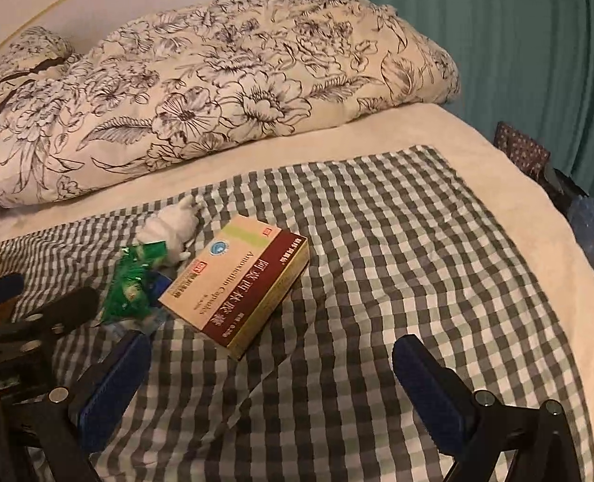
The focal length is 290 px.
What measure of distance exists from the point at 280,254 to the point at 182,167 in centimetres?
28.0

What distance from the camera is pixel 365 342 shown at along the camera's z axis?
185mm

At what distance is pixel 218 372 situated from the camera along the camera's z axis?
0.187 meters

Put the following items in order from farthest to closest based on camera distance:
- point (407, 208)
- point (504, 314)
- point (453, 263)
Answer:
point (407, 208), point (453, 263), point (504, 314)

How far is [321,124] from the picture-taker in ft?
1.404

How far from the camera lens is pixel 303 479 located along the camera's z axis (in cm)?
12.8

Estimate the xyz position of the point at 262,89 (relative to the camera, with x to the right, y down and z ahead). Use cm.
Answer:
(-4.7, -22.1, 38.3)

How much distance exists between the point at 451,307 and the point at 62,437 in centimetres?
23.0

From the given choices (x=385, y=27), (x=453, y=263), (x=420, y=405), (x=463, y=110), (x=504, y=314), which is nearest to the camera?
(x=420, y=405)

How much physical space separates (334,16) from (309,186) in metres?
0.398

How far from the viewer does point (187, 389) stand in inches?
7.00

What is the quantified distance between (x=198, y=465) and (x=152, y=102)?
1.466 feet

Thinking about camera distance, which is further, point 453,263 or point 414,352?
point 453,263

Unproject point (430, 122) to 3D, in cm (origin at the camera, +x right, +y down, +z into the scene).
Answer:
(22.8, -20.0, 42.8)

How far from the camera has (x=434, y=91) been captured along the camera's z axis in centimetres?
47.5

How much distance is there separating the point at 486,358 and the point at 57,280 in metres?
0.445

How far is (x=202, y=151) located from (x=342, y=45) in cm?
30.1

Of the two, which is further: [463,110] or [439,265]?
[463,110]

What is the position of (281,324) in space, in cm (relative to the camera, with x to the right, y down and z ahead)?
(-1.1, 6.1, 20.7)

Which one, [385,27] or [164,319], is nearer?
[164,319]

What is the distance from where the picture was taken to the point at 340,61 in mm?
411

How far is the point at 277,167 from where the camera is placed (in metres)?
0.368

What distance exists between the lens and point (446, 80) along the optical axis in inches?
18.42
